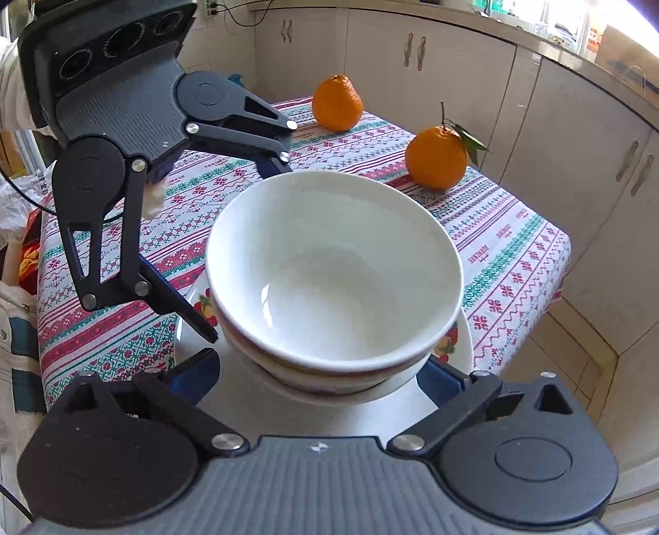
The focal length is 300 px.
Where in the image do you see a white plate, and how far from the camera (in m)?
(239, 408), 0.163 m

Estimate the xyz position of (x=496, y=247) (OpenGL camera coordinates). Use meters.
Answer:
(0.199, 0.039, -0.303)

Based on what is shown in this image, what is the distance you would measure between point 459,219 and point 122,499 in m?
0.369

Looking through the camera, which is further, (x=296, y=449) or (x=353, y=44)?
(x=353, y=44)

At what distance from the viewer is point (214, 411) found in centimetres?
16.1

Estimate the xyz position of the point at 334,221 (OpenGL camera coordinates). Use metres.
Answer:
(0.008, 0.031, -0.152)

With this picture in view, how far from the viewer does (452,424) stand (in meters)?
0.063

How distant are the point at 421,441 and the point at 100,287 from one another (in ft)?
0.465

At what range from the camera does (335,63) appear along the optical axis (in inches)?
45.74

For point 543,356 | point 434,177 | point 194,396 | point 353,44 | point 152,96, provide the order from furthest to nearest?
point 353,44
point 543,356
point 434,177
point 152,96
point 194,396

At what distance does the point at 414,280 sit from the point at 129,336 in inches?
8.43

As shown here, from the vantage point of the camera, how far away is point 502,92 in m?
0.690

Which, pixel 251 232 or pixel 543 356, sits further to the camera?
pixel 543 356

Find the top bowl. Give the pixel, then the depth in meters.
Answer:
(334, 268), 0.153 meters

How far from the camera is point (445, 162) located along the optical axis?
317 mm

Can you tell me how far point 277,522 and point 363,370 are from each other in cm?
5.6

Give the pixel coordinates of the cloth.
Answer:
[507,247]

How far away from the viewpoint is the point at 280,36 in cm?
131.1

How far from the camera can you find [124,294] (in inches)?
4.99

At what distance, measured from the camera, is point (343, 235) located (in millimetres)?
154
